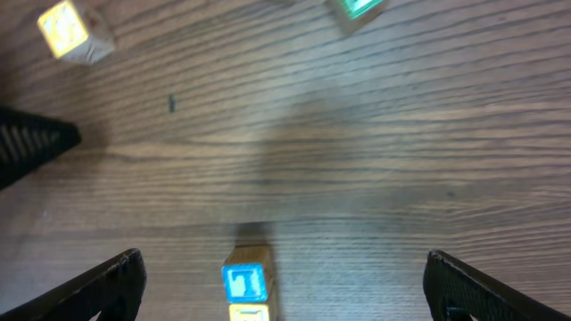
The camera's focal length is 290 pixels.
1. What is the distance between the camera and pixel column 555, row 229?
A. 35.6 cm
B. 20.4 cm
B. 20.4 cm
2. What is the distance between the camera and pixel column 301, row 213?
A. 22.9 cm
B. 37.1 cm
A. 22.9 cm
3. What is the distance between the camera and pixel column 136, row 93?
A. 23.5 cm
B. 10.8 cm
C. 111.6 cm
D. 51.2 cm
A. 23.5 cm
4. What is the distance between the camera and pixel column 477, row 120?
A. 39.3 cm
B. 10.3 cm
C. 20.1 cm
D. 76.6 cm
C. 20.1 cm
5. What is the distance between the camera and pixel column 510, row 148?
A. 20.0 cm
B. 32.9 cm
A. 20.0 cm
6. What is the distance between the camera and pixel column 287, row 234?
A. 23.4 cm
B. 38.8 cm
A. 23.4 cm
